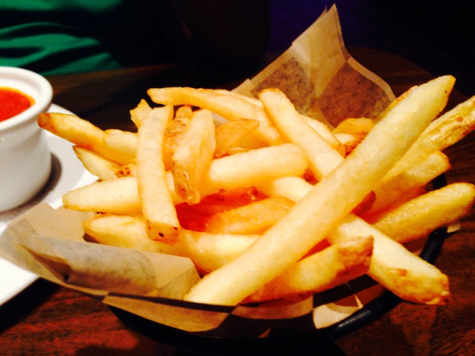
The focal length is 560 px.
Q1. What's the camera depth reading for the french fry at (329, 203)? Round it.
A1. 0.23 meters

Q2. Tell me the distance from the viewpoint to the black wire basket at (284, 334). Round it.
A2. 0.22 meters

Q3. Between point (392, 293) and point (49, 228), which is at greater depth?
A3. point (49, 228)

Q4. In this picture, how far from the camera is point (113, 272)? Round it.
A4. 0.23 meters

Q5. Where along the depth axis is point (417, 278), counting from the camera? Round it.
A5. 0.22 meters

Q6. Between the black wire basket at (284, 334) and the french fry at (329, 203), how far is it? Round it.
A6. 0.06 meters

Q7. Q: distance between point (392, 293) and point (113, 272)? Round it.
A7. 0.11 meters

